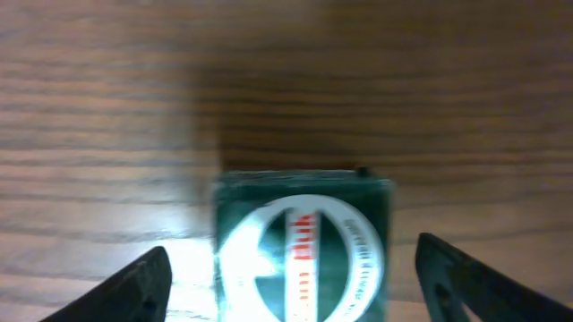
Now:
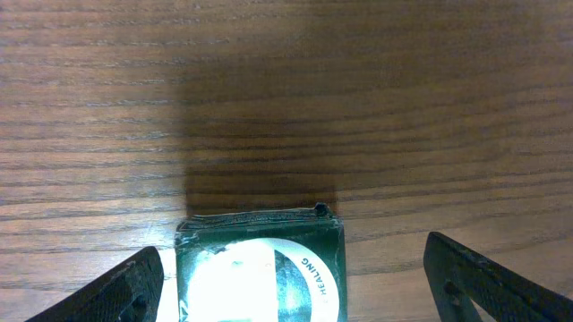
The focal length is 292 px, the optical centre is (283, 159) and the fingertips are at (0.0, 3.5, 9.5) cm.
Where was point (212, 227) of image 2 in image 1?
[252, 181]
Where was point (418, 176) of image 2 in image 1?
[468, 144]
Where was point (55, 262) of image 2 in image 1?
[84, 211]
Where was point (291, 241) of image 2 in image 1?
[335, 198]
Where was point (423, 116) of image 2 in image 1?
[479, 80]
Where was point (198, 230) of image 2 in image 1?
[237, 183]
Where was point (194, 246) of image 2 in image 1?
[234, 199]
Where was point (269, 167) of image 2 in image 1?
[309, 125]
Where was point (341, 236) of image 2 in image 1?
[389, 196]
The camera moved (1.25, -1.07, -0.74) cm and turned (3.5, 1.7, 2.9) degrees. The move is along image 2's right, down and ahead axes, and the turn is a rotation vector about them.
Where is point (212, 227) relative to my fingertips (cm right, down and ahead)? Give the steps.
In image 1: (252, 181)
Lens distortion: small
With the camera's turn undone = (252, 181) rotated by (-3.5, -1.7, -2.9) degrees = (245, 201)
Shift in x = 245 − 212 = 33 px
Pixels from centre = 245 − 283 = -38 px
Depth = (focal length × move right − pixels from centre × move ahead) ÷ shift = (292 × 1.25 − (-38) × (-0.74)) ÷ 33 = (365 − 28.12) ÷ 33 = 336.88 ÷ 33 = 10.2 cm
Right of the camera = (x − centre x) × depth ÷ focal length = (212 − 283) × 10.2 ÷ 292 = -2.5 cm
Down from the camera = (y − centre y) × depth ÷ focal length = (227 − 159) × 10.2 ÷ 292 = 2.4 cm
Offset = (right, down, depth) − fingertips = (-2.5, 2.4, 10.2) − (0.0, 3.5, 9.5) = (-2.5, -1.1, 0.7) cm
Between the fingers? maybe
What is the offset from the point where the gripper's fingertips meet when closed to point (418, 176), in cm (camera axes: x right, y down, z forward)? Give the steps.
In image 1: (468, 144)
Lens distortion: small
With the camera's turn undone = (468, 144) rotated by (-3.5, -1.7, -2.9) degrees = (455, 153)
Shift in x = 455 − 418 = 37 px
Pixels from centre = 455 − 283 = 172 px
Depth = (focal length × move right − pixels from centre × move ahead) ÷ shift = (292 × 1.25 − 172 × (-0.74)) ÷ 37 = (365 − (-127.28)) ÷ 37 = 492.28 ÷ 37 = 13.3 cm
Right of the camera = (x − centre x) × depth ÷ focal length = (418 − 283) × 13.3 ÷ 292 = 6.1 cm
Down from the camera = (y − centre y) × depth ÷ focal length = (176 − 159) × 13.3 ÷ 292 = 0.8 cm
Offset = (right, down, depth) − fingertips = (6.1, 0.8, 13.3) − (0.0, 3.5, 9.5) = (6.1, -2.7, 3.8) cm
Between the fingers? no
